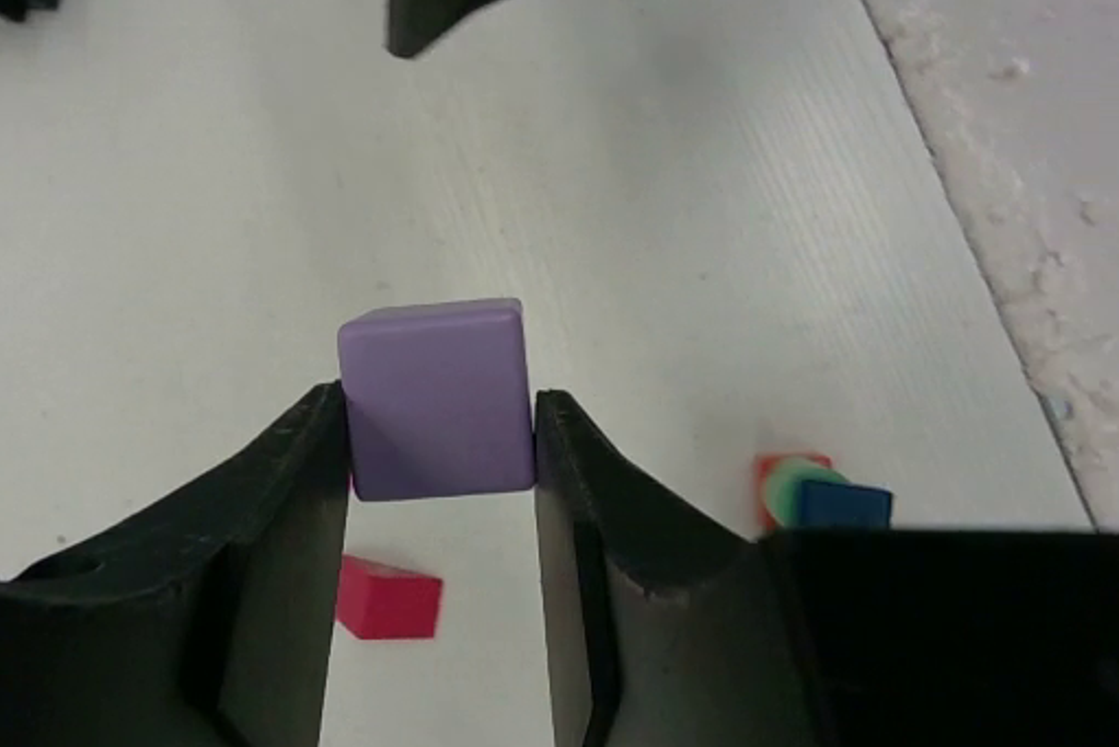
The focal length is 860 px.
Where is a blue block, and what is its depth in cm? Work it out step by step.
Location: (826, 504)
Opposite edges: (795, 502), (892, 505)
Span in the image = √((892 − 795)² + (505 − 502)²) = 97 px
Real span ≈ 3.1 cm
Depth = focal length × real span / span in the image = 860 × 3.1 / 97 = 27.5 cm
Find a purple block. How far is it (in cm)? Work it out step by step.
Location: (432, 373)
Opposite edges: (428, 307), (444, 495)
Span in the image = √((444 − 428)² + (495 − 307)²) = 189 px
Real span ≈ 3.1 cm
Depth = focal length × real span / span in the image = 860 × 3.1 / 189 = 14.1 cm
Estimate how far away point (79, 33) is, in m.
0.507
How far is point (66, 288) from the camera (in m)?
0.491
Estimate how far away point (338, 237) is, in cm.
45.4
